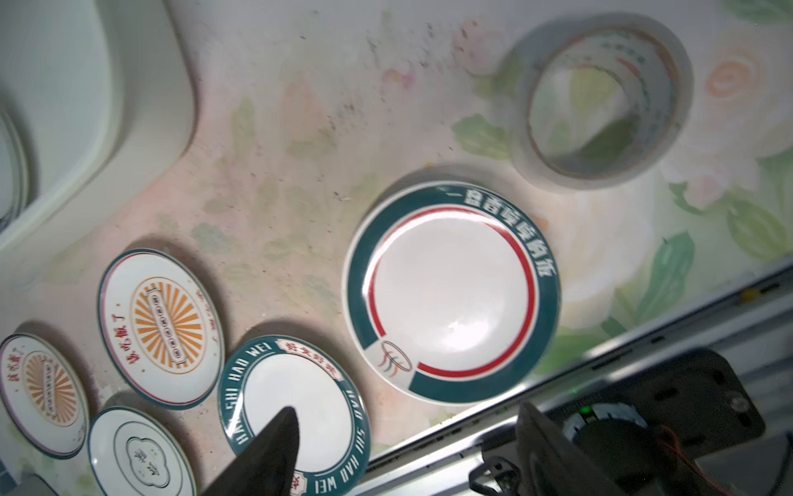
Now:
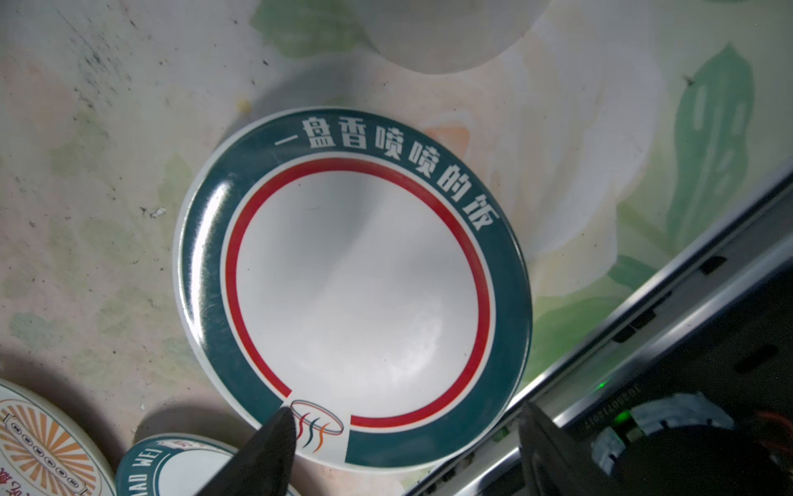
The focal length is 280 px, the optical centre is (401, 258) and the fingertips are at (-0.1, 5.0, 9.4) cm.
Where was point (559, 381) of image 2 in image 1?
[552, 385]
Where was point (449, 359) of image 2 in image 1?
[495, 344]
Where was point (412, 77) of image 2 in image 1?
[528, 186]
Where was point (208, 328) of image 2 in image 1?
[356, 280]
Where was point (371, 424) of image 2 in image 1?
[430, 371]
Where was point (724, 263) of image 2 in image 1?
[662, 340]
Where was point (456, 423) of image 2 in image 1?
[485, 385]
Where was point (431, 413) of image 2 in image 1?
[471, 374]
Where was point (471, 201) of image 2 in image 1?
[542, 260]
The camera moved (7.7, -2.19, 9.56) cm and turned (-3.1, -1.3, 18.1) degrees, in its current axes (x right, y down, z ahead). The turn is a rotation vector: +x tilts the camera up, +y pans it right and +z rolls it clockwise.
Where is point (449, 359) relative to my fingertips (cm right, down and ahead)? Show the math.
Match in image 1: (495, 344)
Lens distortion: small
With the camera's turn undone = (495, 344) rotated by (3.1, 1.3, -18.1) degrees = (521, 294)
Shift in x = 521 - 449 = 72 px
Pixels from centre = 521 - 401 = 120 px
Depth = (focal length × move right - pixels from centre × move ahead) / shift = (280 × 7.7 - 120 × 9.56) / 72 = (2156 - 1147.2) / 72 = 1008.8 / 72 = 14.0 cm
Right of the camera ≈ 2.4 cm
Down from the camera ≈ 4.7 cm
From the fingertips = (right, down, depth) - fingertips = (2.4, 4.7, 14.0) - (-0.1, 5.0, 9.4) = (2.5, -0.3, 4.6) cm
Would the fingertips close on that exact spot? no
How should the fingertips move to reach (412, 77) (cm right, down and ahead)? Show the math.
Match in image 1: (528, 186)
Lens distortion: small
With the camera's turn undone = (528, 186) rotated by (3.1, 1.3, -18.1) degrees = (506, 131)
Shift in x = 506 - 412 = 94 px
Pixels from centre = 506 - 401 = 105 px
Depth = (focal length × move right - pixels from centre × move ahead) / shift = (280 × 7.7 - 105 × 9.56) / 94 = (2156 - 1003.8) / 94 = 1152.2 / 94 = 12.3 cm
Right of the camera ≈ 0.5 cm
Down from the camera ≈ -7.4 cm
From the fingertips = (right, down, depth) - fingertips = (0.5, -7.4, 12.3) - (-0.1, 5.0, 9.4) = (0.6, -12.4, 2.9) cm
Would the fingertips close on that exact spot? no
